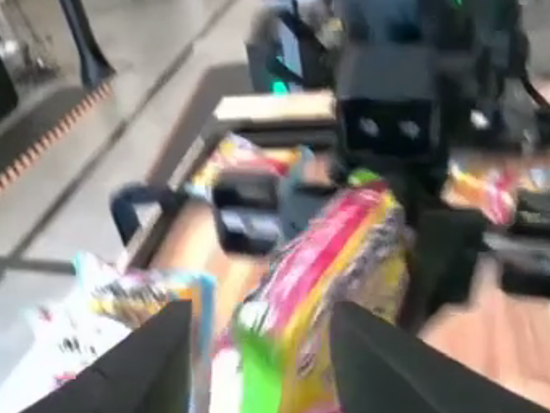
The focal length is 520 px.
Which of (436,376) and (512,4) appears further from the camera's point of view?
(512,4)

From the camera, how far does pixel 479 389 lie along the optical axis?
0.232ft

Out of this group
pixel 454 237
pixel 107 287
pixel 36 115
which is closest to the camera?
pixel 454 237

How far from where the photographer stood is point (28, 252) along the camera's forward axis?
7.068ft

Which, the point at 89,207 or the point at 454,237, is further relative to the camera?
the point at 89,207

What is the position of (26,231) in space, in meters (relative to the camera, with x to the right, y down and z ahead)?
(-1.138, 0.113, 2.285)

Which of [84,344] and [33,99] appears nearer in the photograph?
[84,344]

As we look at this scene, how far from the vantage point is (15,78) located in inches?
152.52

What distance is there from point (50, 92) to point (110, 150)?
4.033 ft

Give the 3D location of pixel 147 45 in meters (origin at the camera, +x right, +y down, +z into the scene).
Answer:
(-0.998, -1.247, 4.053)

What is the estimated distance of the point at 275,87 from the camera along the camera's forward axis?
7.098 feet

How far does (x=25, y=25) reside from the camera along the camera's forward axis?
15.320 ft

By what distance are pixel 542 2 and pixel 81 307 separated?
3.54 meters

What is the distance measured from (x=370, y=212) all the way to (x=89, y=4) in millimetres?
5770

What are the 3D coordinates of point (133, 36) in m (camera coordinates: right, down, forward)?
(-1.184, -1.411, 4.311)

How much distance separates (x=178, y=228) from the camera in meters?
0.66

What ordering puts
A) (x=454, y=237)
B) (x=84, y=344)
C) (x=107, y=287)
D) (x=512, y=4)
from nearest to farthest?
(x=454, y=237) → (x=84, y=344) → (x=107, y=287) → (x=512, y=4)

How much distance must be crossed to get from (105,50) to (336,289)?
437.2 centimetres

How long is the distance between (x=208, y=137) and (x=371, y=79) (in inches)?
22.11

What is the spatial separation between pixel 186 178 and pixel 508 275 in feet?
1.68

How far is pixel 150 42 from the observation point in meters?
4.07

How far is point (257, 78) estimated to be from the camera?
2260 mm

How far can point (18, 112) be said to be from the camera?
3.44m
